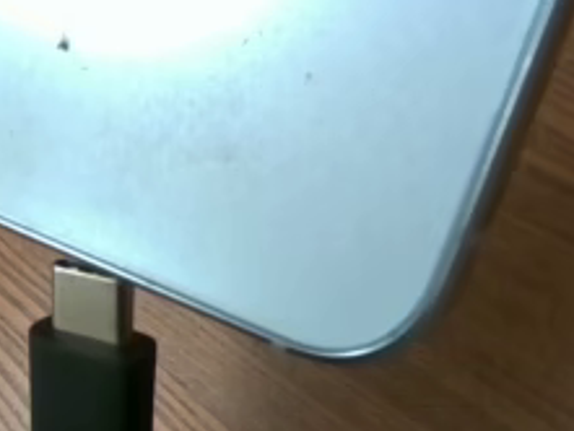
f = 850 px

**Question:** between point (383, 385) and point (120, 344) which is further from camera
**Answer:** point (383, 385)

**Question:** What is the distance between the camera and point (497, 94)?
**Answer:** 60mm

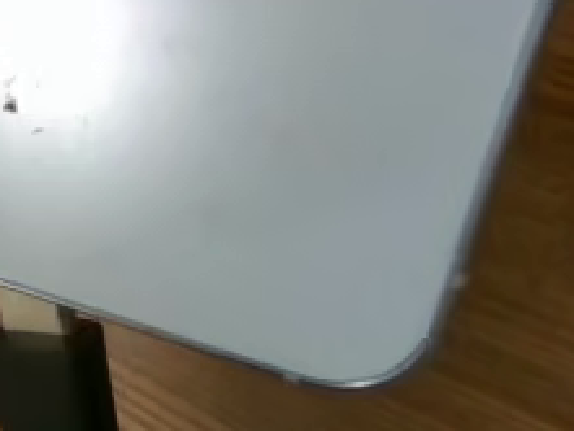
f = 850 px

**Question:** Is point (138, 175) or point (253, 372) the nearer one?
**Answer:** point (138, 175)

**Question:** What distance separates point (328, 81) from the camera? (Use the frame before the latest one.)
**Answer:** 64mm

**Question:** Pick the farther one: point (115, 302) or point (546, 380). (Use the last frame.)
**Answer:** point (546, 380)

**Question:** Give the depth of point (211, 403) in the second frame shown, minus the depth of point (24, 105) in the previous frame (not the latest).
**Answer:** 199mm

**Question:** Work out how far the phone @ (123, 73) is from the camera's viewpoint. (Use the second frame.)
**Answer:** 62mm

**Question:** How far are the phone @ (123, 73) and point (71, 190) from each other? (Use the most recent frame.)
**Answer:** 11mm

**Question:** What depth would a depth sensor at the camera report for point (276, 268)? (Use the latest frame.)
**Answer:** 64mm

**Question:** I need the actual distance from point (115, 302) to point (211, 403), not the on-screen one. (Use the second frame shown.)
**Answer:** 210mm

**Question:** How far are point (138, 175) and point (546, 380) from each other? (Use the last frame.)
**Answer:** 201mm

